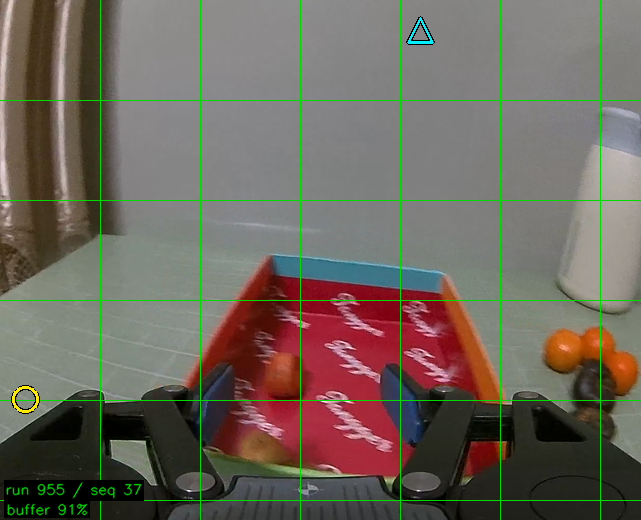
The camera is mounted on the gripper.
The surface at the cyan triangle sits 45.5 cm from the camera.
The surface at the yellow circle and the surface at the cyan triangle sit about 60.7 cm from each other.
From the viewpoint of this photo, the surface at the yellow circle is 20.4 cm away.
